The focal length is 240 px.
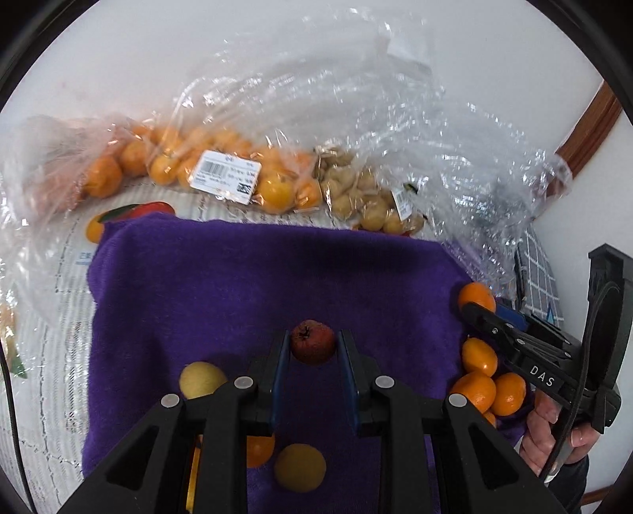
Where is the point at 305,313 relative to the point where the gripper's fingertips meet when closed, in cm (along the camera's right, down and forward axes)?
(-0.5, -0.8, 3.1)

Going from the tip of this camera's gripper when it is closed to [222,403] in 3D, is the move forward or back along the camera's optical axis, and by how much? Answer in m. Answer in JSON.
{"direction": "back", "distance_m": 0.064}

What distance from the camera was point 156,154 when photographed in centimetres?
17.2

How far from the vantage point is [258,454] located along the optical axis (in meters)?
0.087

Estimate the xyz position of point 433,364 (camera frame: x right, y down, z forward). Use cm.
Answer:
(9.7, 7.3, 17.0)

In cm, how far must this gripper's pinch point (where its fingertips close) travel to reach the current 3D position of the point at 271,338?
3.0

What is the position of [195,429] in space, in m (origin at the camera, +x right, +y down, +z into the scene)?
(-0.041, 0.054, 0.064)

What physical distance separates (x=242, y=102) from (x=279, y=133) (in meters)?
0.049

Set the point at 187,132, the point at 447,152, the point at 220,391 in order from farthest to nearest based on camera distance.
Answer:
the point at 447,152 → the point at 187,132 → the point at 220,391

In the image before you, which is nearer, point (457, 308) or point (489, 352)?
point (489, 352)

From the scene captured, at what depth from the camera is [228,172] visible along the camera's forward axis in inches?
7.25

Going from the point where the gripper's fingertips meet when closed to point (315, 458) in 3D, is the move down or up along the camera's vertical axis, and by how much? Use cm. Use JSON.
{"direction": "down", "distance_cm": 5.7}

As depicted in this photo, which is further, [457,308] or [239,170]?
[457,308]

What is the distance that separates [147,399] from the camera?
0.311 feet

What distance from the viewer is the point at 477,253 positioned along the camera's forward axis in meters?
0.217

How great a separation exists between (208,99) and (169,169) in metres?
0.075

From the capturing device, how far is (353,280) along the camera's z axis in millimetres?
188

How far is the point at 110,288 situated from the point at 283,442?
0.126 metres

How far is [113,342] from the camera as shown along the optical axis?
0.087 m

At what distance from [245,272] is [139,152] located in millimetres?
171

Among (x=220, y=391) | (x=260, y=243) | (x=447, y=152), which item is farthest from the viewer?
(x=447, y=152)

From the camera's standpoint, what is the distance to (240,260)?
0.496 feet

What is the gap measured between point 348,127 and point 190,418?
10.27 inches

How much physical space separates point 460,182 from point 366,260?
147mm

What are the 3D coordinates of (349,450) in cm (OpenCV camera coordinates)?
(2.2, 10.6, 11.8)

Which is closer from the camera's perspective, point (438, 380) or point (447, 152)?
point (438, 380)

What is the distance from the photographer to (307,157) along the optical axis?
217 millimetres
